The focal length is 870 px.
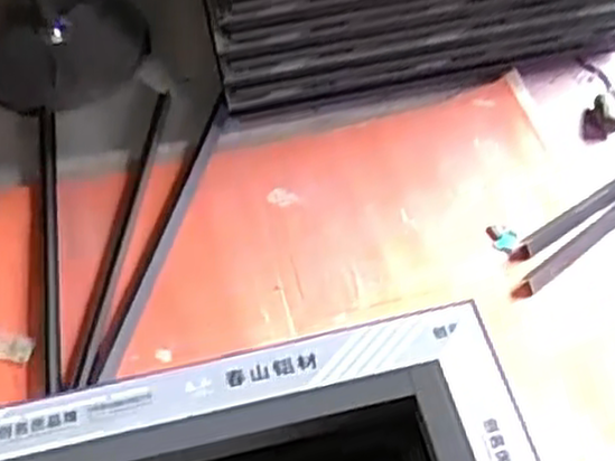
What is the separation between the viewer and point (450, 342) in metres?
0.687

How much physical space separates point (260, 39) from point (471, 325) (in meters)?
1.218

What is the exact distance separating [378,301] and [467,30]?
2.015 feet

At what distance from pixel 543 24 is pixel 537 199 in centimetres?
39.8

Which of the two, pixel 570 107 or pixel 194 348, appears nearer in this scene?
pixel 194 348

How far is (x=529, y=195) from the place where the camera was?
181.5 centimetres

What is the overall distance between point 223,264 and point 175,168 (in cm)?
30.2

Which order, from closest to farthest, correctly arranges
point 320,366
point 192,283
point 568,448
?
point 320,366
point 568,448
point 192,283

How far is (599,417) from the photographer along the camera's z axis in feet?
5.043

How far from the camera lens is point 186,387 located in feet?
2.230

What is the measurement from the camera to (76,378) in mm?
1759

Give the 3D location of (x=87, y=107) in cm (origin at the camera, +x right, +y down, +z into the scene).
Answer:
(-51.7, -28.9, 205.2)

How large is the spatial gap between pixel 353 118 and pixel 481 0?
36.6 centimetres

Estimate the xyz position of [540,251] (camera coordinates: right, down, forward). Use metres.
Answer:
(0.454, 0.040, 1.708)

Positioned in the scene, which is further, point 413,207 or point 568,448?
point 413,207

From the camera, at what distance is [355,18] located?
5.930 feet

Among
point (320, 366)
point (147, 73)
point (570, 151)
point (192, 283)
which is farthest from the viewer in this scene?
point (147, 73)

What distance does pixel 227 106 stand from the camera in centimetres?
191.0

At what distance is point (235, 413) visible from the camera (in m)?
0.670

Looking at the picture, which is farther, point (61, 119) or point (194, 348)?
point (61, 119)

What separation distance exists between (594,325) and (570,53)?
2.237ft

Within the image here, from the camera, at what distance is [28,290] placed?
5.964 ft

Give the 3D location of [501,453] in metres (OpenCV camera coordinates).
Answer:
(0.140, 0.161, 0.633)
